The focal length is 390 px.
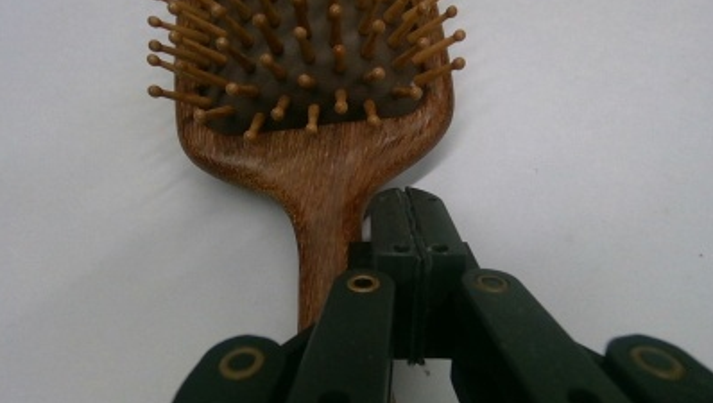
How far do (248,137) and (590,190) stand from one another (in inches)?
4.06

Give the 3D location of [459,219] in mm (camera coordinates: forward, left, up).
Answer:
(118, -31, -5)

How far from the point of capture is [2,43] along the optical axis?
0.139 m

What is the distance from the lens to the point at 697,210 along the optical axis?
0.117 meters

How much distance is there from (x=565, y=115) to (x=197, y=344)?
134 mm

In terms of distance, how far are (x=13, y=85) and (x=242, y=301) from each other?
0.365 feet

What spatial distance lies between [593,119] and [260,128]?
107mm

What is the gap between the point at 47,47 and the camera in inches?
5.44

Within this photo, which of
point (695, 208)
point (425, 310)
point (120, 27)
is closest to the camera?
point (425, 310)

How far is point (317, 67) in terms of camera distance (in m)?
0.095

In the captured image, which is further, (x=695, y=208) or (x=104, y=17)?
(x=104, y=17)

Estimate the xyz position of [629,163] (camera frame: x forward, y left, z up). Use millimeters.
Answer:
(122, -87, 12)

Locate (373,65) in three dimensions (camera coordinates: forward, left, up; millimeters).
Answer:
(94, -4, 33)

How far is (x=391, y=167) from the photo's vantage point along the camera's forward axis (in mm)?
94

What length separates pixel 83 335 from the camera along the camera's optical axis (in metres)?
0.111

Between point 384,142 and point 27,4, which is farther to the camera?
point 27,4

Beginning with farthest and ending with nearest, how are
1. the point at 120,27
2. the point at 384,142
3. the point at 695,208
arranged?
the point at 120,27
the point at 695,208
the point at 384,142

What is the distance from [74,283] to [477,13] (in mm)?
159

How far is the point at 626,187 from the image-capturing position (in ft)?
0.393

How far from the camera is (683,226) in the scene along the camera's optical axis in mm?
116

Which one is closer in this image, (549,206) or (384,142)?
(384,142)

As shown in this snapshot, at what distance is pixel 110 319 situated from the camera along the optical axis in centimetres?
11.2

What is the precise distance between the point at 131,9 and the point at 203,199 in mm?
81
